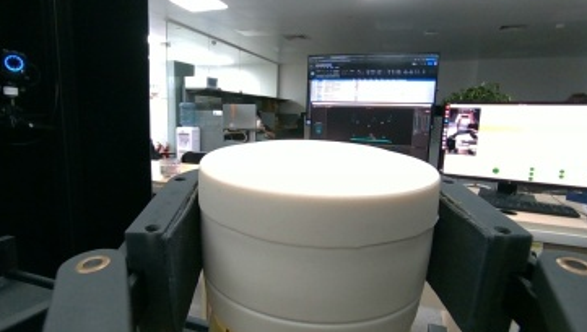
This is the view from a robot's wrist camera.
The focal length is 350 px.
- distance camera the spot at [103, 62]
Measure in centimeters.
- 125.5 centimeters or so.
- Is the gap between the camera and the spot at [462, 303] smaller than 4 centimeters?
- nope
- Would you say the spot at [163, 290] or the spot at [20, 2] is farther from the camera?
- The spot at [20, 2] is farther.
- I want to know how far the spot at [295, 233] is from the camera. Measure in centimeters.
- Depth: 6.6 centimeters.
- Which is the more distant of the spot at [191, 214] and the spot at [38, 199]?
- That would be the spot at [38, 199].
